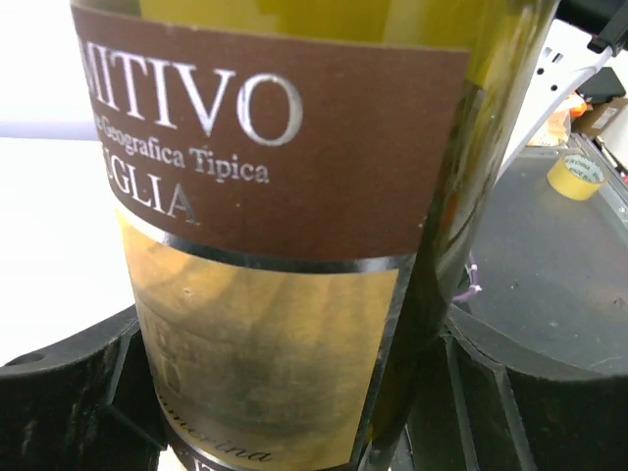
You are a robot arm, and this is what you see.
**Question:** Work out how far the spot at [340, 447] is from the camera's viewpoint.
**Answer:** 9 cm.

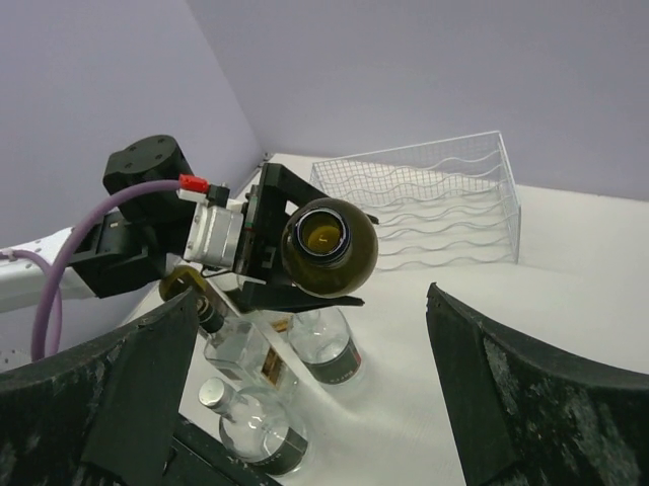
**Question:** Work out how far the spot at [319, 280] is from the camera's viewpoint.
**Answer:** 29 cm.

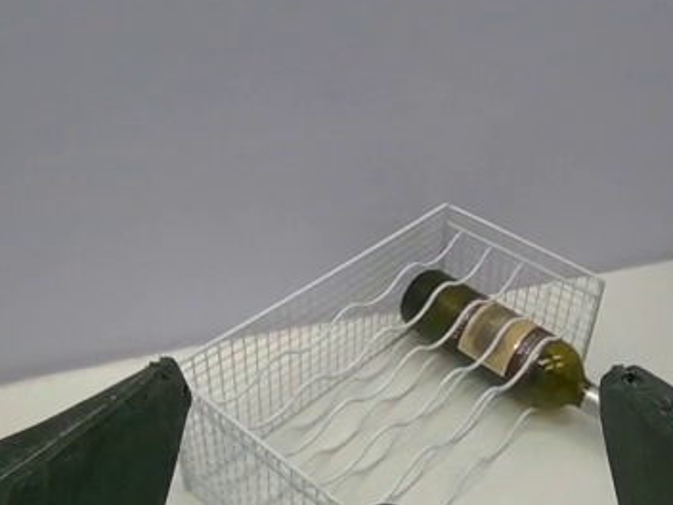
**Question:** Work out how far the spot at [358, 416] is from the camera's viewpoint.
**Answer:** 76 cm.

